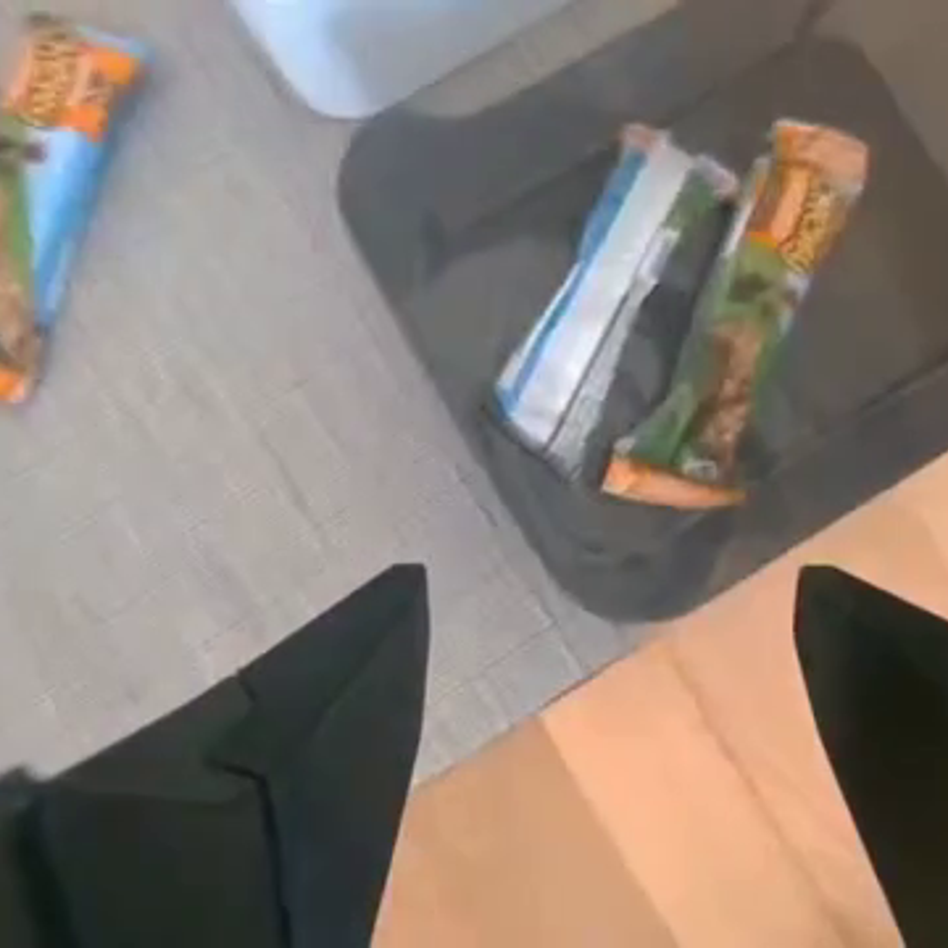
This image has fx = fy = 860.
### How far are the pincers' tips from the brown-orange bar seen at (746, 301)? Tell me briefly.
0.178 m in a straight line.

### Is the silver-blue bar seen at (583, 290) less than 0.2 m from the gripper's fingertips?
yep

